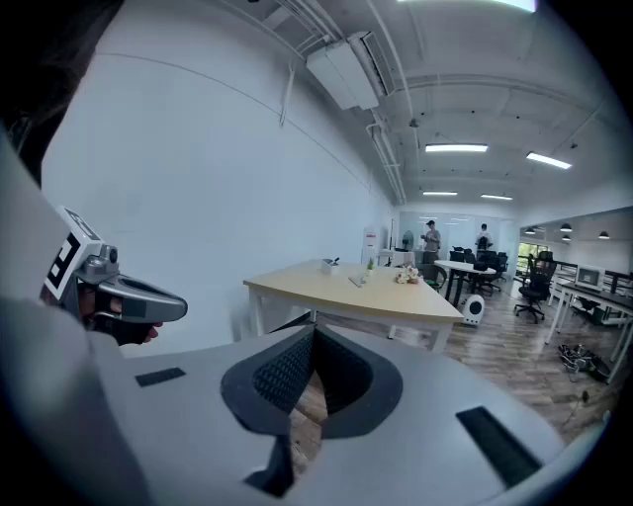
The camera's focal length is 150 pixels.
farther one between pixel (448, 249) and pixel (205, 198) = pixel (448, 249)
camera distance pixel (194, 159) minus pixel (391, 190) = -4.2 m
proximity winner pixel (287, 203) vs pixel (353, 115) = pixel (287, 203)
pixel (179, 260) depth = 0.7 m
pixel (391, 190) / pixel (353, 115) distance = 3.3 m
